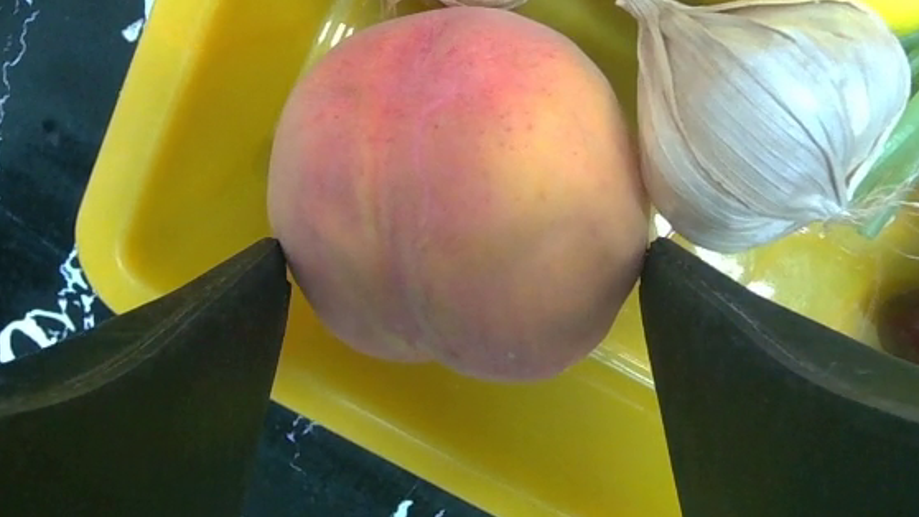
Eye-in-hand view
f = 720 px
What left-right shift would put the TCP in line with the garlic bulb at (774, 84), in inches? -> right by 2.1 inches
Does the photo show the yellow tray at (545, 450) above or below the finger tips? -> below
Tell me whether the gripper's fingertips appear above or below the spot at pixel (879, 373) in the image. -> above
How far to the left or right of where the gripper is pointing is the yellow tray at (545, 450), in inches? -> right by 1.0 inches
